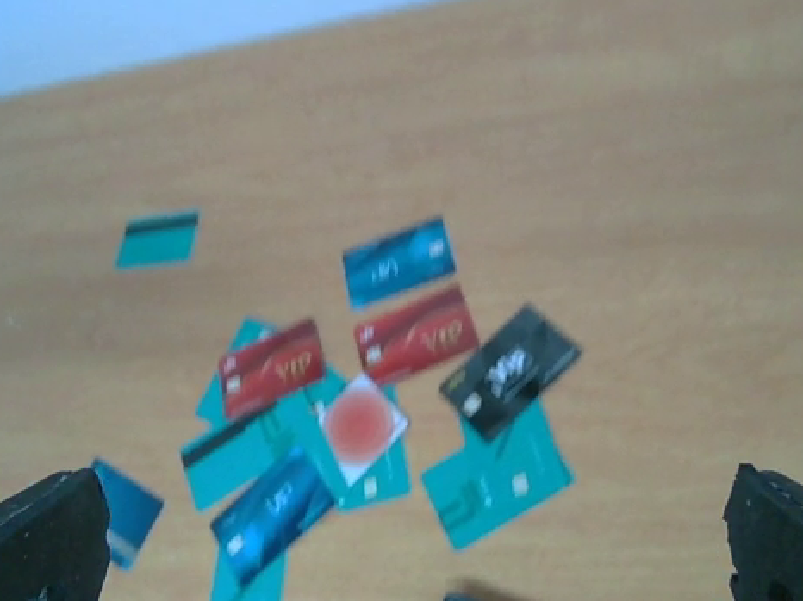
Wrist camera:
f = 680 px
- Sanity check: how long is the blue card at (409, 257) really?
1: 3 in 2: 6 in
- 1
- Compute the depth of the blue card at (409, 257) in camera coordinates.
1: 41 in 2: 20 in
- 2
